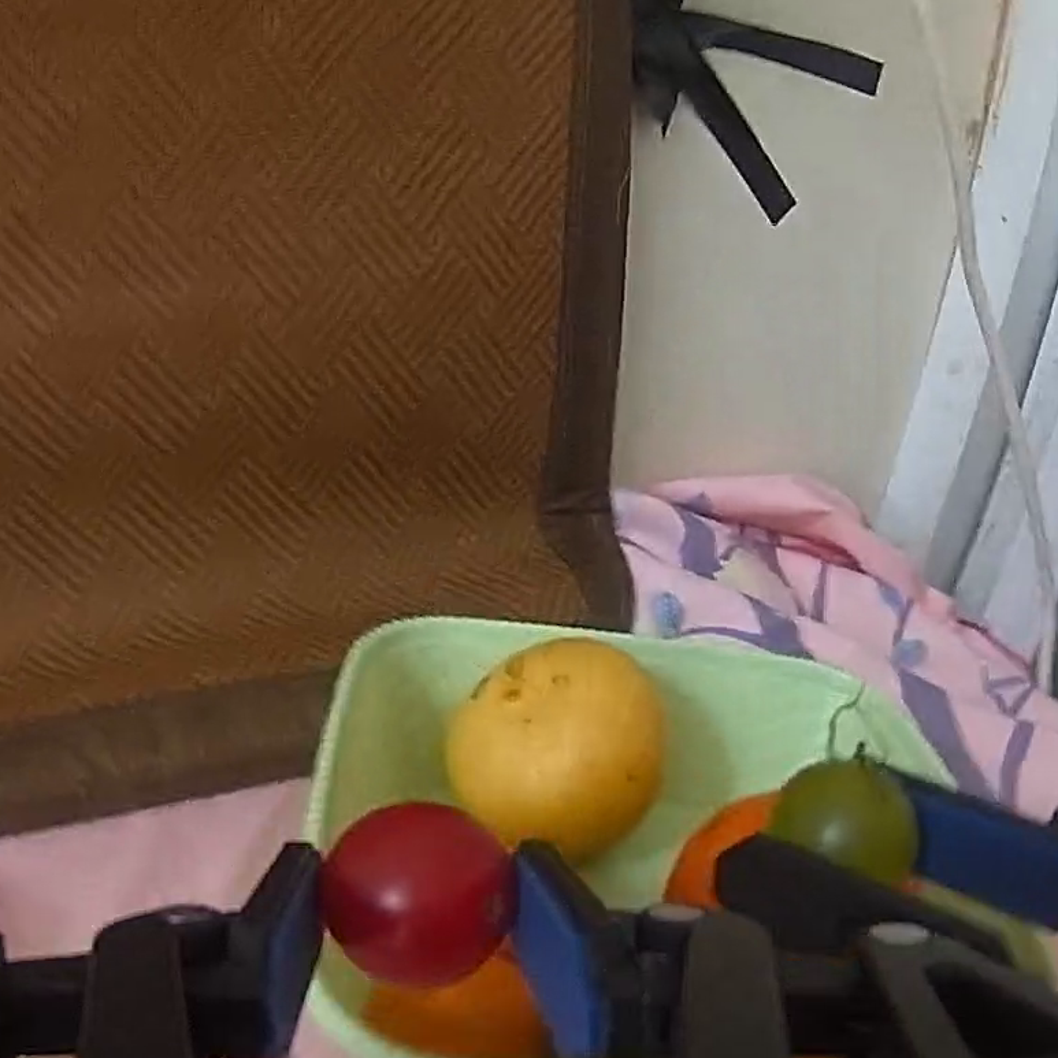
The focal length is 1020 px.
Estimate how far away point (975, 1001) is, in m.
0.083
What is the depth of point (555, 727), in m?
0.266
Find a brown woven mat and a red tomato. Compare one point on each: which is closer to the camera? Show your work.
Brown woven mat: pixel (93, 303), depth ≈ 29.9 cm
Red tomato: pixel (411, 882), depth ≈ 14.0 cm
Comparison: 14.0 < 29.9
Closer to the camera: red tomato
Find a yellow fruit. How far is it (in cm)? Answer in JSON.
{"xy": [555, 732], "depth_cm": 26.5}
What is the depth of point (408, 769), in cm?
30.2
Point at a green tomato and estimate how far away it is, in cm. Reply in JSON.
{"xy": [842, 819], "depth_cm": 15.6}
